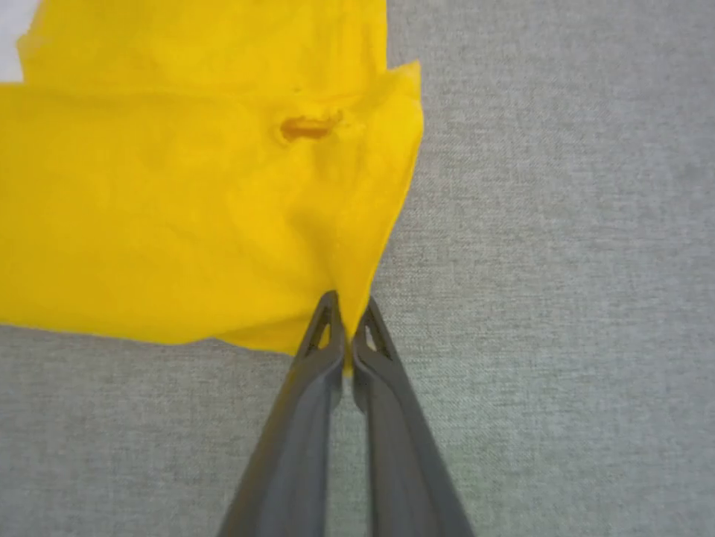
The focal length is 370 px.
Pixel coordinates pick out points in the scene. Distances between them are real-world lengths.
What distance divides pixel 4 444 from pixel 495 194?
18.1 centimetres

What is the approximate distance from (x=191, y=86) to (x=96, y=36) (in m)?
0.045

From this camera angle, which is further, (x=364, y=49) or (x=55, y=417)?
(x=364, y=49)

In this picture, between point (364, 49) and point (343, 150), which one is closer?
point (343, 150)

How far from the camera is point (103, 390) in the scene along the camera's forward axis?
4.33 inches

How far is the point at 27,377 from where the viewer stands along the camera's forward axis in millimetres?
109

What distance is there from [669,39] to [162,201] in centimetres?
20.3

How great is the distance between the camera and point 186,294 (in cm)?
10.9

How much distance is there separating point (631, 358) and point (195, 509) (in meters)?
0.146

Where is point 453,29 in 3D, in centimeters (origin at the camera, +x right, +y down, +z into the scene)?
(3.7, -9.2, 14.2)

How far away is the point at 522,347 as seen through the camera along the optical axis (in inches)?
4.76

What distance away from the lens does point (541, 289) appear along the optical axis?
124mm

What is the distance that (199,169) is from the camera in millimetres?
116

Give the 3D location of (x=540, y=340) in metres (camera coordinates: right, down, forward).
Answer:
(0.059, 0.023, 0.122)

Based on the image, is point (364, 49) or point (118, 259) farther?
point (364, 49)

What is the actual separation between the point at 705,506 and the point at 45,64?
10.87 inches

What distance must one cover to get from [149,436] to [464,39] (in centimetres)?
17.7

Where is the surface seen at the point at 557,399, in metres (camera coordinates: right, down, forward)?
(0.063, 0.041, 0.120)

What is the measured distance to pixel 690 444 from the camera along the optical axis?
0.402 ft

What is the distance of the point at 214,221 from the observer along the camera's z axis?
0.369 feet

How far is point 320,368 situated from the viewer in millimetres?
76
